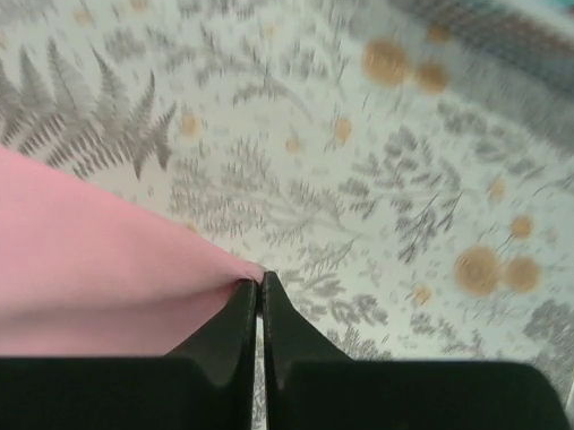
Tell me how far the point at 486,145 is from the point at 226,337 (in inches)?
13.50

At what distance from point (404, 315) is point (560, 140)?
0.20 meters

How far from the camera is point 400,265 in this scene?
1.140ft

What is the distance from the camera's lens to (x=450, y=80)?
369 mm

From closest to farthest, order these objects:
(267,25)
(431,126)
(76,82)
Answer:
1. (76,82)
2. (267,25)
3. (431,126)

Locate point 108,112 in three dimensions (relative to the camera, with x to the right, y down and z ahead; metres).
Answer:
(-0.127, -0.072, 0.309)

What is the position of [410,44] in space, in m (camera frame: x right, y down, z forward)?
(0.099, -0.137, 0.364)

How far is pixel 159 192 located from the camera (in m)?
0.31

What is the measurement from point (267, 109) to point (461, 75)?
165 mm

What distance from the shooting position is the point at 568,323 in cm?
37.6

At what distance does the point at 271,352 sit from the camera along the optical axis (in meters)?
0.08

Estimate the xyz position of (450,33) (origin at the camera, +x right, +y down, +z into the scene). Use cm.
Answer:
(13.1, -14.7, 36.7)

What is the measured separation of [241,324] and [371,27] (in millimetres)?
323

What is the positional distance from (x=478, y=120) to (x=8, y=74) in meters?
0.36

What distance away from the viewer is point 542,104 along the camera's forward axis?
0.39 meters

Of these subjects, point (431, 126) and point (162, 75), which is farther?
point (431, 126)

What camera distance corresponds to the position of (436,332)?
13.77 inches

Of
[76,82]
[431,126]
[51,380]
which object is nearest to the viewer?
[51,380]

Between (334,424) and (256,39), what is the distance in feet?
1.12

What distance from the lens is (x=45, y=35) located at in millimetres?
304

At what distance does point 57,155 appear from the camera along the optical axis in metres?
0.30

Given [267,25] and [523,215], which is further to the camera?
[523,215]

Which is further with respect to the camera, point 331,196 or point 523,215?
point 523,215
